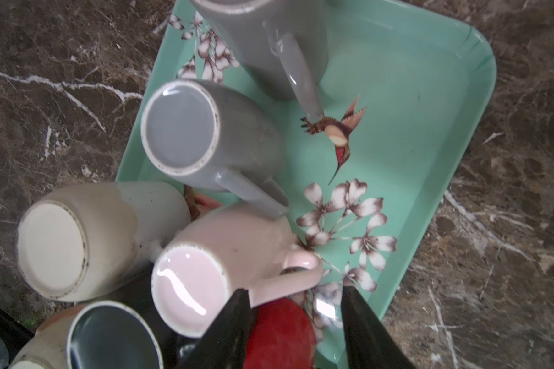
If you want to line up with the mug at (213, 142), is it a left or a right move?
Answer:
left
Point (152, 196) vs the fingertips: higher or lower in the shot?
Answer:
higher
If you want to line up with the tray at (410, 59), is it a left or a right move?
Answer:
right
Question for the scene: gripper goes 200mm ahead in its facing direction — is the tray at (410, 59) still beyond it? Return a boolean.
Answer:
false
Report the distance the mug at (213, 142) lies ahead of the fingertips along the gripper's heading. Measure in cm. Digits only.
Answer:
5
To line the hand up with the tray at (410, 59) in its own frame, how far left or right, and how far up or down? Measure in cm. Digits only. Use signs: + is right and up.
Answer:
[10, 9]
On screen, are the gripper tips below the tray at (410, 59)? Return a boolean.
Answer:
true
